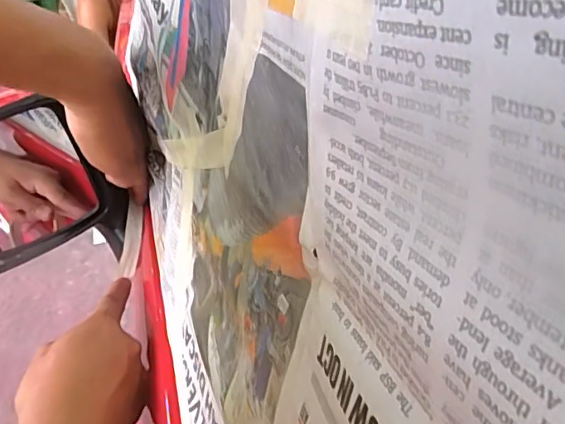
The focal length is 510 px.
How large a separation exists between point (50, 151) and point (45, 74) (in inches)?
10.57

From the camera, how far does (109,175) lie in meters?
0.458

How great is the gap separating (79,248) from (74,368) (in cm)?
146.4

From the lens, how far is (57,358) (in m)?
0.372

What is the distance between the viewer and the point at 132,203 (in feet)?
1.777

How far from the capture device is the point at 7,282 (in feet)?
5.449

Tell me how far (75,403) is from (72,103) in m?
0.216

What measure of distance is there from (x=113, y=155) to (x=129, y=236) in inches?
4.85

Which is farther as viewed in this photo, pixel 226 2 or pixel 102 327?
pixel 102 327

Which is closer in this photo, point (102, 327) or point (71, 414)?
point (71, 414)

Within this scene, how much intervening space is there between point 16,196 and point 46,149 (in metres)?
0.069

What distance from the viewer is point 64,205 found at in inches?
22.38

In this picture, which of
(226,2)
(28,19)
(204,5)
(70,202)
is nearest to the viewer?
(226,2)

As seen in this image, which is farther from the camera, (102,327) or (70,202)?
(70,202)

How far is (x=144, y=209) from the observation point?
0.548m

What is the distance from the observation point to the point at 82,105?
38.7 cm

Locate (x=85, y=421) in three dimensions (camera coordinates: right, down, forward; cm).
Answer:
(-13.3, 14.1, 34.6)

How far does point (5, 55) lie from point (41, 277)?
59.73 inches

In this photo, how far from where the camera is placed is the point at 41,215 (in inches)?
22.36

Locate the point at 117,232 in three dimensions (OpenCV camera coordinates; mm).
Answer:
(-172, 21, 534)

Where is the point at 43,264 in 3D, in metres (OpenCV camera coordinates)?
(-0.792, 0.174, 1.698)

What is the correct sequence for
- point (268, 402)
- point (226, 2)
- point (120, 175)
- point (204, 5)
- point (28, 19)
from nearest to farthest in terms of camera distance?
1. point (268, 402)
2. point (226, 2)
3. point (204, 5)
4. point (28, 19)
5. point (120, 175)

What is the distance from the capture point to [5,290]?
164.7 cm
